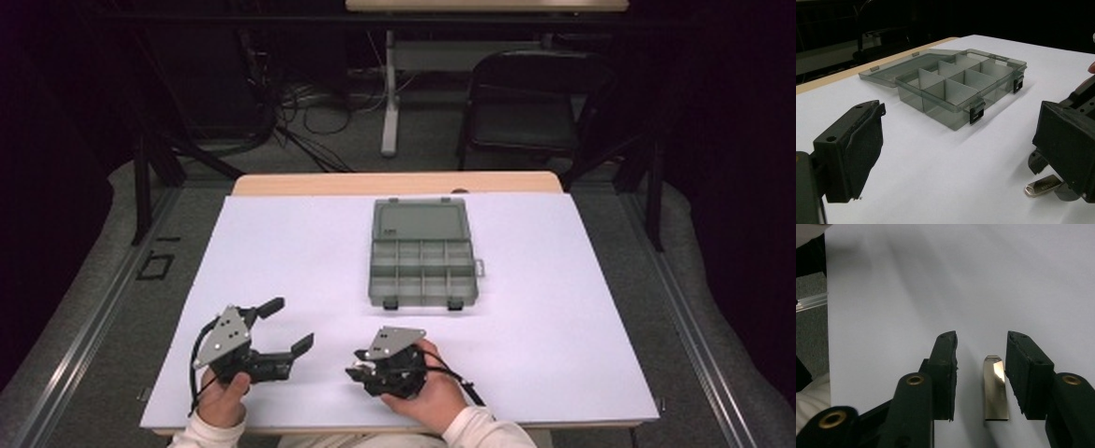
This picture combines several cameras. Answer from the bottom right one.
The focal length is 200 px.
The estimate for the length of the small silver metal USB stick at (995, 387) is 39 millimetres.
In this image, the depth of the small silver metal USB stick at (995, 387) is roughly 116 millimetres.
From the image, the width of the small silver metal USB stick at (995, 387) is estimated at 13 millimetres.
